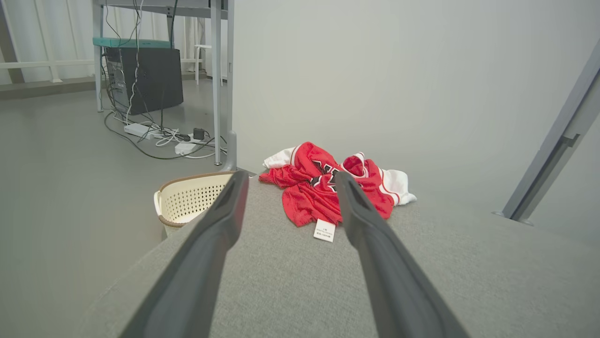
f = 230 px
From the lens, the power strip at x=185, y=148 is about 1.492 m away.
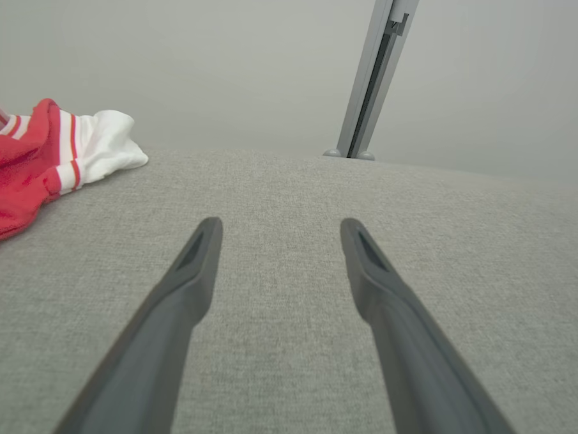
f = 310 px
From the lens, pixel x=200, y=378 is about 0.138 m away.
